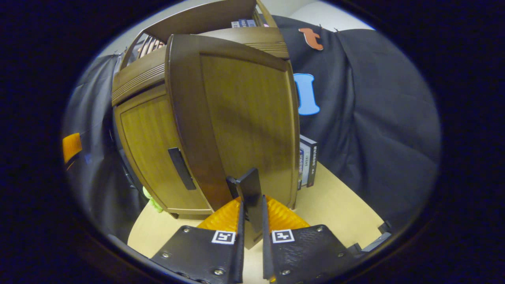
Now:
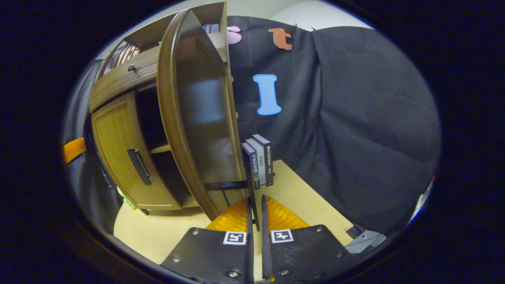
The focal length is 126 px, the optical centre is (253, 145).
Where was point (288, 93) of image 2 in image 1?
[325, 93]
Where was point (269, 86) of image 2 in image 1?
[307, 85]
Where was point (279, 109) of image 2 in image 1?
[317, 109]
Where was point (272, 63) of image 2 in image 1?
[307, 63]
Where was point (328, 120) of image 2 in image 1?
[361, 121]
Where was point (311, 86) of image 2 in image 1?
[344, 87]
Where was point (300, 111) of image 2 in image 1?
[336, 111]
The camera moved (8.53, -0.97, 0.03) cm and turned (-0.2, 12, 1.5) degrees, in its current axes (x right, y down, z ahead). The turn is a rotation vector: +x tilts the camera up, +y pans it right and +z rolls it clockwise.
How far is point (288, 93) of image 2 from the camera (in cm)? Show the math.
In image 1: (325, 93)
Lens distortion: too large to triangulate
Estimated depth ≈ 82.3 cm
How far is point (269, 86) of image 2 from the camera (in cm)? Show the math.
In image 1: (307, 85)
Lens distortion: too large to triangulate
Estimated depth ≈ 76.1 cm
